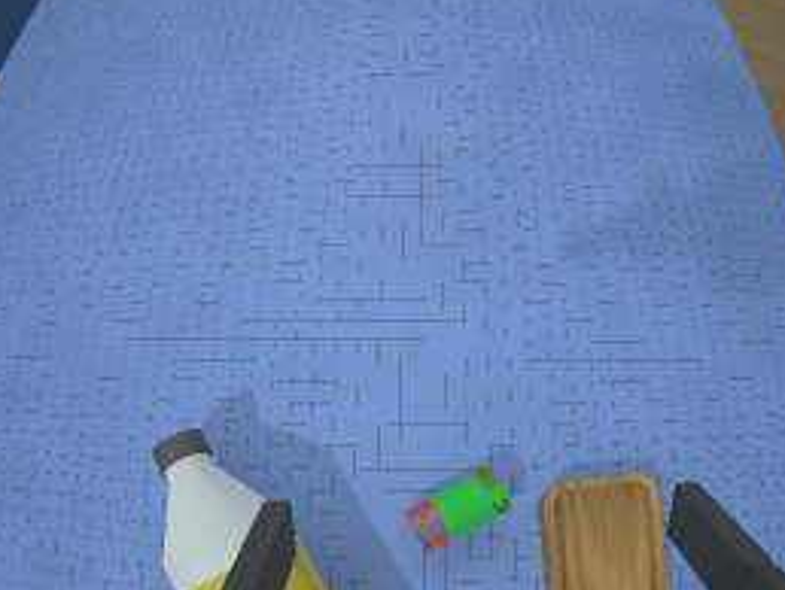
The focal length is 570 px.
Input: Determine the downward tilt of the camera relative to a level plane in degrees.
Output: 66
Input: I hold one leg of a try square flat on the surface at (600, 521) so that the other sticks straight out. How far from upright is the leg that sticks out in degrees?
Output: 0
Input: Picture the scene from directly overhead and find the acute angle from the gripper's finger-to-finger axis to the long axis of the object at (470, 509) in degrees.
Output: 27
